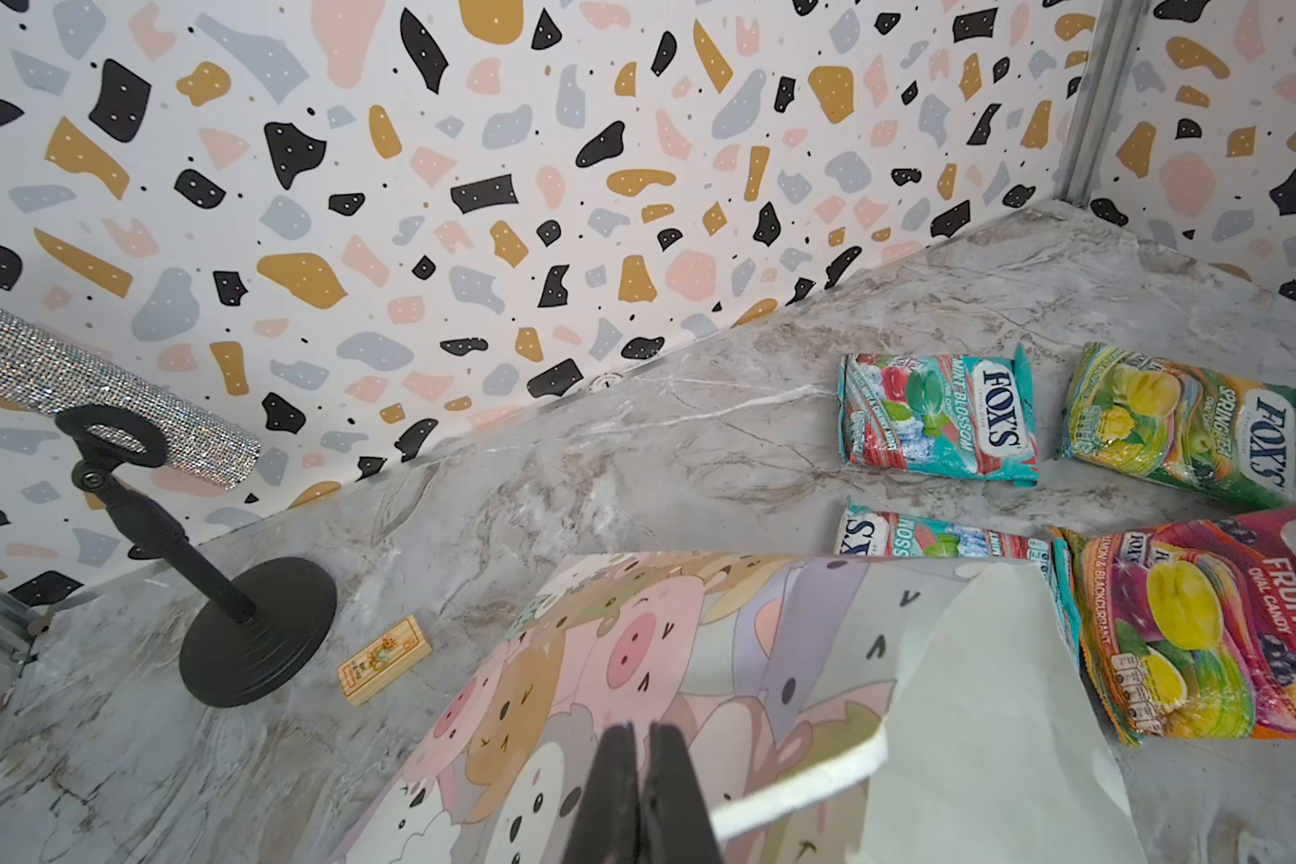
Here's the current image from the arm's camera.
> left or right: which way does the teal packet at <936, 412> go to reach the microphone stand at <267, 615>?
left
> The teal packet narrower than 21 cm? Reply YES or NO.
YES
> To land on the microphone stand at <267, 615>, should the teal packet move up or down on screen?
down
